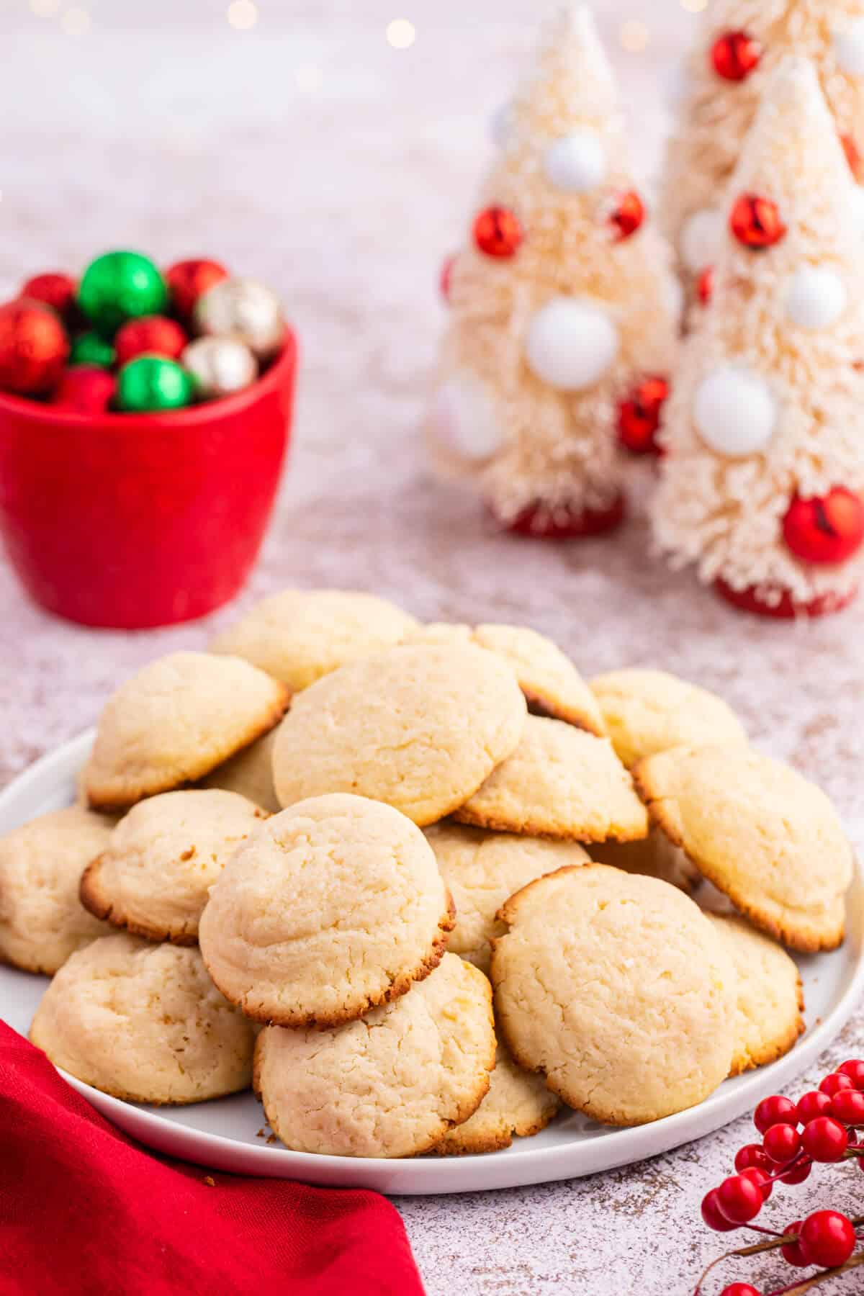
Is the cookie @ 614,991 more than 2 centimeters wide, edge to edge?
yes
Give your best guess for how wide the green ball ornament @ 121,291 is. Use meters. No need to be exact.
0.03
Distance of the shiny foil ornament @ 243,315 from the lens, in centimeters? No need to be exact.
66
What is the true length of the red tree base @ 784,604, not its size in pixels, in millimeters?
42
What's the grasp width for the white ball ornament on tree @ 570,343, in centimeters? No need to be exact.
3
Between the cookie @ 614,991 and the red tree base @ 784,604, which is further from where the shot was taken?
red tree base
